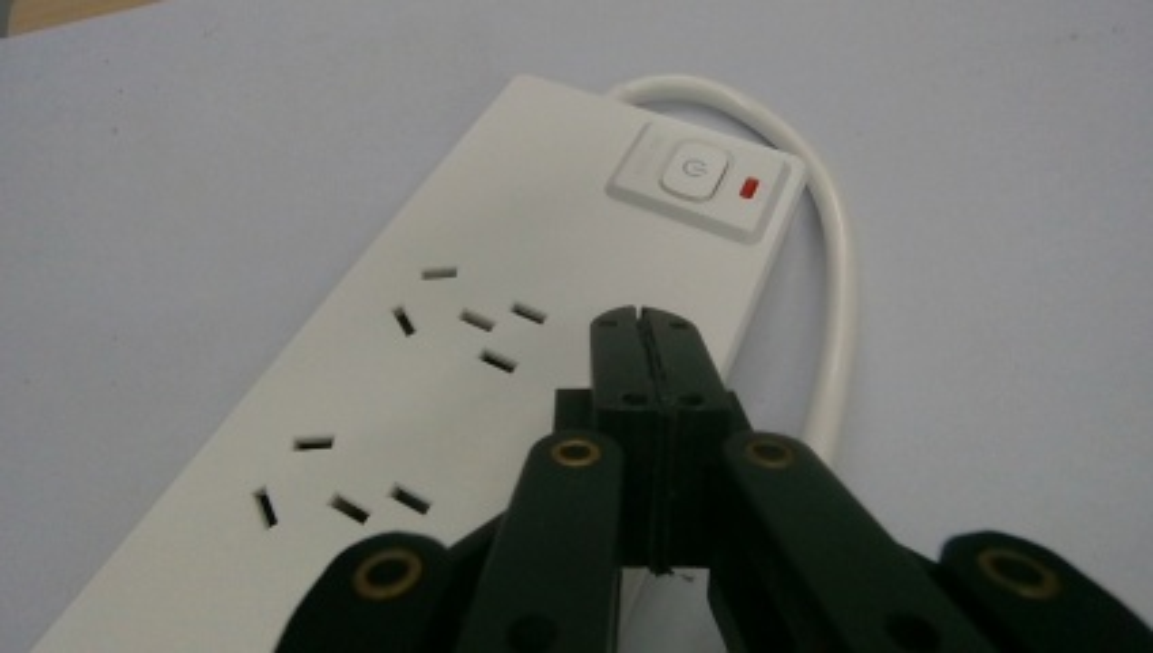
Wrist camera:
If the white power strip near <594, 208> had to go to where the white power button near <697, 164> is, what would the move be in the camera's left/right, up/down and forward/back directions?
2.5 centimeters to the right, 1.1 centimeters up, 0.3 centimeters forward
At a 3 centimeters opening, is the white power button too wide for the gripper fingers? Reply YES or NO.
NO
